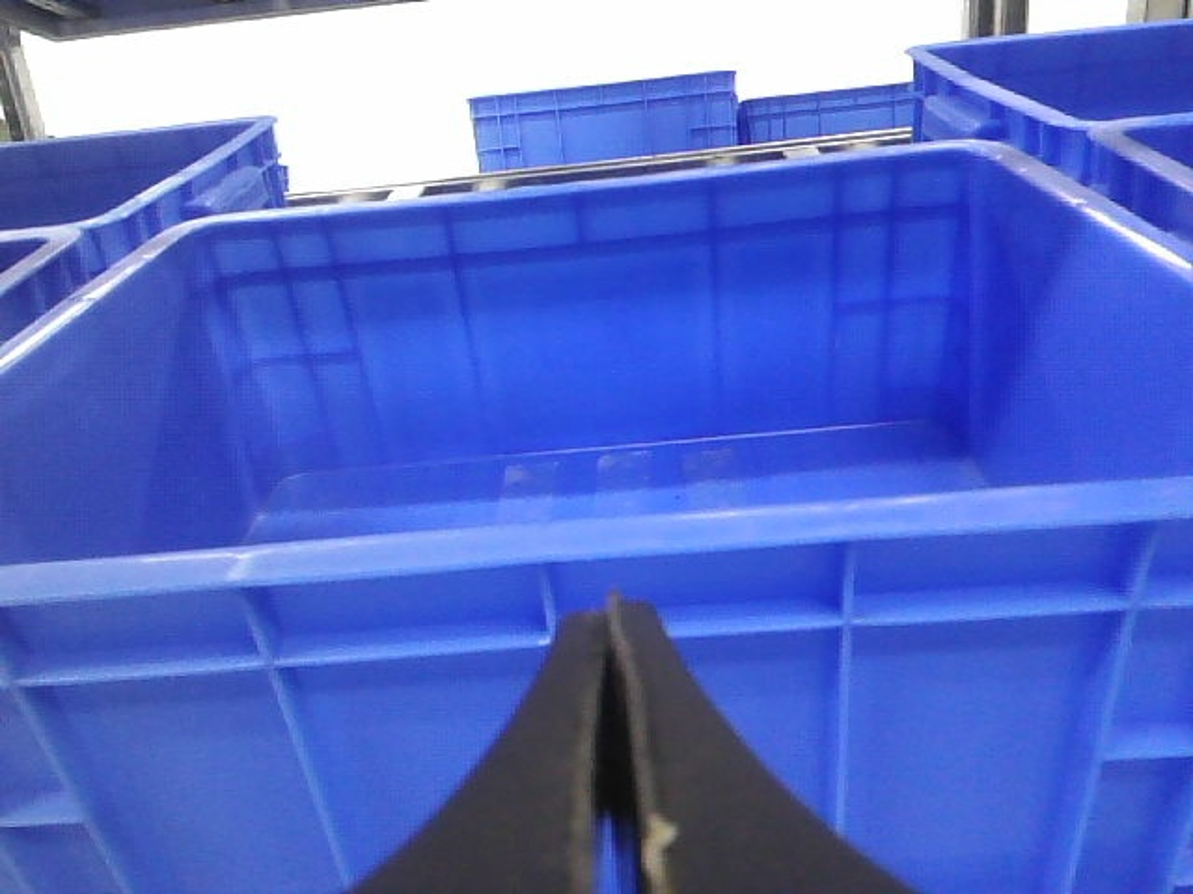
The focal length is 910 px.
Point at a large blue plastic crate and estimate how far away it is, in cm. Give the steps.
Position in the image: (681, 112)
Endpoints: (475, 135), (736, 107)
Apparent span = √((736 − 475)² + (135 − 107)²) = 262 px
Actual span ≈ 40.0 cm
Depth = focal length × actual span / apparent span = 910 × 40.0 / 262 = 138.9 cm
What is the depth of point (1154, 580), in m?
0.204
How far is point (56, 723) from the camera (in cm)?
22.7
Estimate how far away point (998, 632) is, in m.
0.212
